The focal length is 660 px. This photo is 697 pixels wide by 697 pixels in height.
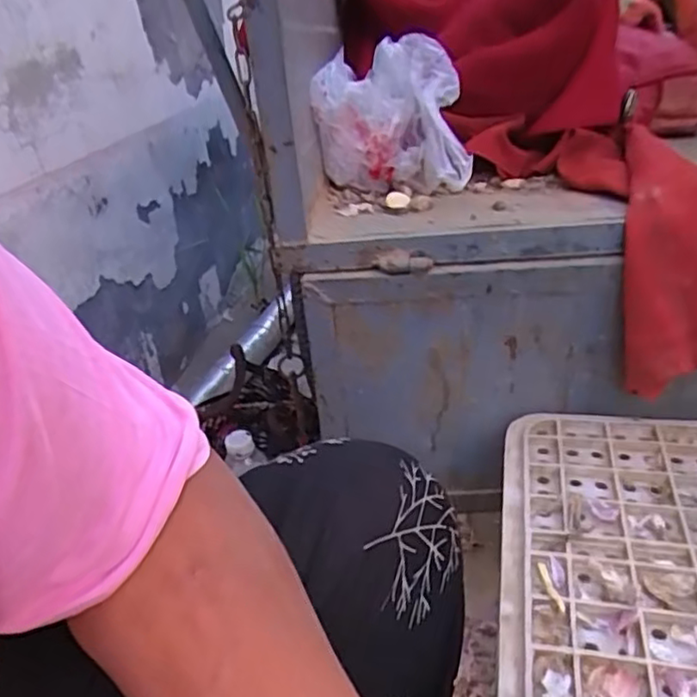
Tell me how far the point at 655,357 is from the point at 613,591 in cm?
20.4

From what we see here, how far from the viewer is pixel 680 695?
1.258 ft

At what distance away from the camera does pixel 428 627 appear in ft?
1.132

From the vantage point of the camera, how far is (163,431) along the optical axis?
0.908 feet

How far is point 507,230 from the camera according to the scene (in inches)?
22.22

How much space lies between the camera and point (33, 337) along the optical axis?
21.3 centimetres

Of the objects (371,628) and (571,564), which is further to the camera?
(571,564)

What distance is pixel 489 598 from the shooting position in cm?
79.0

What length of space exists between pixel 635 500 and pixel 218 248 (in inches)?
38.88

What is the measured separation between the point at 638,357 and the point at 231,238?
96.2 centimetres

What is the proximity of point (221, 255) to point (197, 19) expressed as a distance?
28.96 inches

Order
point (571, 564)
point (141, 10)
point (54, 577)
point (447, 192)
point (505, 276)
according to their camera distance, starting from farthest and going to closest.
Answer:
1. point (141, 10)
2. point (447, 192)
3. point (505, 276)
4. point (571, 564)
5. point (54, 577)

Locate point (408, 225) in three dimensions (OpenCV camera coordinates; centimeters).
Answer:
(5.4, -11.1, 59.6)

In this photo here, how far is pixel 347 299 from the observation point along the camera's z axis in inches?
23.55

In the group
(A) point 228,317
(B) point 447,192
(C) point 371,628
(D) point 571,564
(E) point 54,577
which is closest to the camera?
(E) point 54,577

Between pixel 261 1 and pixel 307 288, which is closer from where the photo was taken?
pixel 261 1

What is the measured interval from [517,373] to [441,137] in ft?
0.817

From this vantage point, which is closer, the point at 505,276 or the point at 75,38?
the point at 505,276

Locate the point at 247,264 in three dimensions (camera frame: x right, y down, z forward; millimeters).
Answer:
(-212, -176, 1377)

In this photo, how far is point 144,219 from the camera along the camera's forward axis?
1103mm

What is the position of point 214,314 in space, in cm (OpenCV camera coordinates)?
(-27.1, -6.9, 132.8)

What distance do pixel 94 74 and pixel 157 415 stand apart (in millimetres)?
873

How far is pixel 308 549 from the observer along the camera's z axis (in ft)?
1.099
